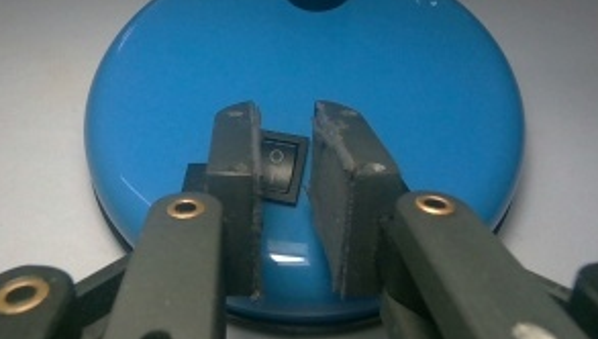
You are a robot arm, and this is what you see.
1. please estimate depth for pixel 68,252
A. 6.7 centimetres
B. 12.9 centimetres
B
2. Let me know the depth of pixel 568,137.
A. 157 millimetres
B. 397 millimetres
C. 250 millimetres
A
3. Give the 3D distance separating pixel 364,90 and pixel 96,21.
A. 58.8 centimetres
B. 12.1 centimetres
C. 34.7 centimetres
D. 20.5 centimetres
B
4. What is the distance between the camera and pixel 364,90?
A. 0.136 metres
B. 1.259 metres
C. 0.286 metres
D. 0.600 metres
A
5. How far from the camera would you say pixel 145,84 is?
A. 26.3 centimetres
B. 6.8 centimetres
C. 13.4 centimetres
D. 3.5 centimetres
C
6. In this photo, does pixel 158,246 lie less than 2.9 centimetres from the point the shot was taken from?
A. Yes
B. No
B
